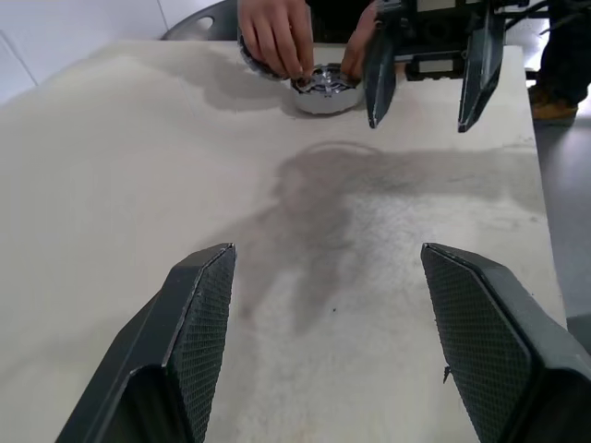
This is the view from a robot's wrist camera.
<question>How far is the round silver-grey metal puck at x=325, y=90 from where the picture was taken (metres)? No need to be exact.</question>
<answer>~0.43 metres.</answer>
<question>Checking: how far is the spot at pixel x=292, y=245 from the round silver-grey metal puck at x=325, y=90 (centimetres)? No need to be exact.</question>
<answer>~22 centimetres.</answer>
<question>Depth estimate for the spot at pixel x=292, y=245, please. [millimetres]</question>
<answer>~302 millimetres.</answer>
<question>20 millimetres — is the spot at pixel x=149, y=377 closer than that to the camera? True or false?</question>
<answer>False.</answer>
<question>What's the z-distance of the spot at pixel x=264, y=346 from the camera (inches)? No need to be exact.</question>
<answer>~10 inches.</answer>
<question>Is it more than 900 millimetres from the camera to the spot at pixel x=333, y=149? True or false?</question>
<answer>False.</answer>
